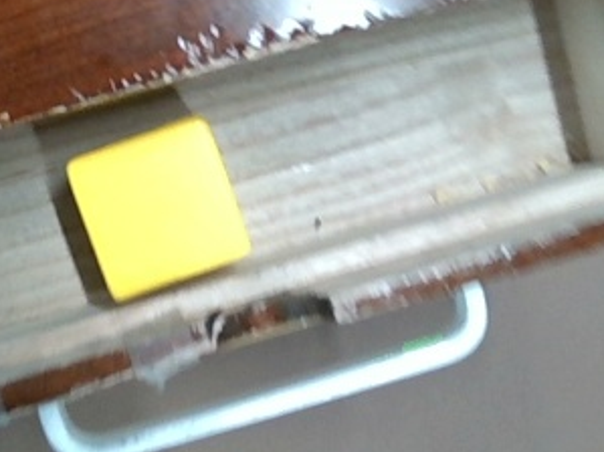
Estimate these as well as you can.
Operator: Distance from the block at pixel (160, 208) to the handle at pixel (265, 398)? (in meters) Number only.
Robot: 0.080
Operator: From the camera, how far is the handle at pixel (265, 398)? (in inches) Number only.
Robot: 11.1
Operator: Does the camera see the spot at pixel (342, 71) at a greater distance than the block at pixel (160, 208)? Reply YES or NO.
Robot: YES
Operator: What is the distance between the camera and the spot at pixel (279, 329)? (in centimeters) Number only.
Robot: 26.4
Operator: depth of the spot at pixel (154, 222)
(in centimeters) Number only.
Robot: 25.5
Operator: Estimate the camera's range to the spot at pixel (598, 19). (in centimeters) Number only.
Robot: 30.0
